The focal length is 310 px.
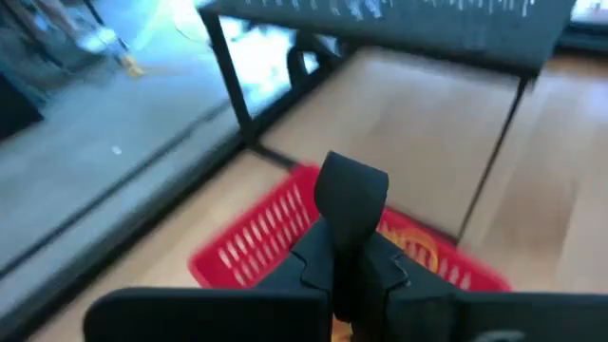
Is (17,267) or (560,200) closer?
(560,200)

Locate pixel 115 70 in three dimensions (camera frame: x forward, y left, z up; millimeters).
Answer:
(2459, 1545, 834)

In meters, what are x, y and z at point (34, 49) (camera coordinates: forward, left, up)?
(2.560, 2.287, 1.044)

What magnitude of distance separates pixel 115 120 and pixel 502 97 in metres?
2.20

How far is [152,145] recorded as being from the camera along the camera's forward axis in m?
1.73

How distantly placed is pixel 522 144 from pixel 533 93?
91 mm

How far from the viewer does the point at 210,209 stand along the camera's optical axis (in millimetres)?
291

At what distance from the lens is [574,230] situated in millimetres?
230

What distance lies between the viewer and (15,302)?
0.765 feet

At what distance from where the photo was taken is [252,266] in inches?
9.05

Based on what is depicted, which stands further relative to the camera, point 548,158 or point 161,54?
point 161,54

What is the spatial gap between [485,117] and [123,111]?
87.94 inches

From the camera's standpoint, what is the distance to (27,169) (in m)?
1.75

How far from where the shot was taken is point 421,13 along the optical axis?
16.4 centimetres

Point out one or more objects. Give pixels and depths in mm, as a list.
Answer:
- small dark clip (351,191): 87 mm
- red basket (257,238): 224 mm

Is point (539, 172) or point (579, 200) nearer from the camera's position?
point (579, 200)

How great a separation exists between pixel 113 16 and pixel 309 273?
159.94 inches

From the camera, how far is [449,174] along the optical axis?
28.1 centimetres
